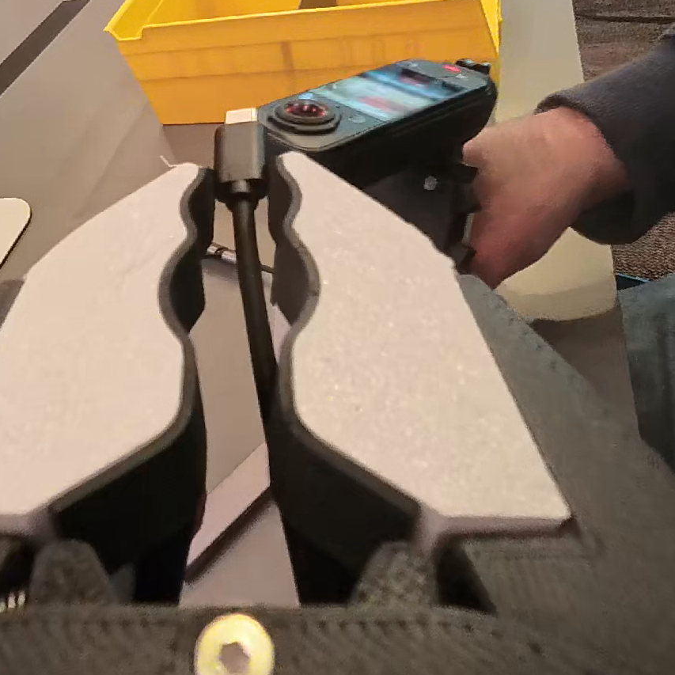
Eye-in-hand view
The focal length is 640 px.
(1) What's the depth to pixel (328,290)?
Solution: 9.2 centimetres.
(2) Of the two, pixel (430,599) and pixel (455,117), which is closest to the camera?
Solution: Pixel (430,599).
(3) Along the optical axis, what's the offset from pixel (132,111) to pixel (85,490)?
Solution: -48.7 centimetres.
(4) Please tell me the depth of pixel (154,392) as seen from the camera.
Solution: 7.6 centimetres.
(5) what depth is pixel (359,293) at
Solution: 9.2 centimetres.
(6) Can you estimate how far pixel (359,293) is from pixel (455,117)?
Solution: 17.4 centimetres.
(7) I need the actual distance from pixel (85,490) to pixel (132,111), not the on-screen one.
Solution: 56.4 centimetres.
